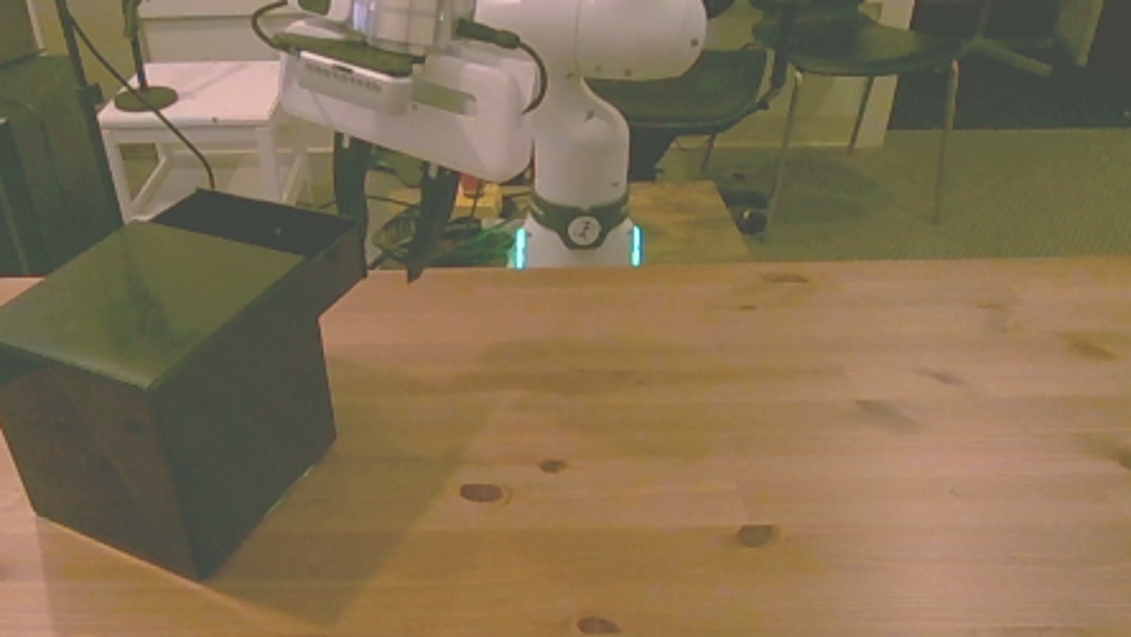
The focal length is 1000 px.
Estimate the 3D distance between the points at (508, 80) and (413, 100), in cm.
7.4
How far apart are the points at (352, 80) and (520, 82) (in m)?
0.128
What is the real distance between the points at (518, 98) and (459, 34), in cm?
5.8
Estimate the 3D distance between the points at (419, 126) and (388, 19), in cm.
7.5
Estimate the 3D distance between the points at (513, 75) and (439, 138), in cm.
6.8
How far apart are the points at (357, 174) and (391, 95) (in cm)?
7.5
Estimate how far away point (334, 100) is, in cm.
71.2
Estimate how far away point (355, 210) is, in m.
0.751
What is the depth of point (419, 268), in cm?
73.0
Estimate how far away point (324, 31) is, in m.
0.684
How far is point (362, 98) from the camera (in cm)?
69.7
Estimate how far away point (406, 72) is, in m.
0.670
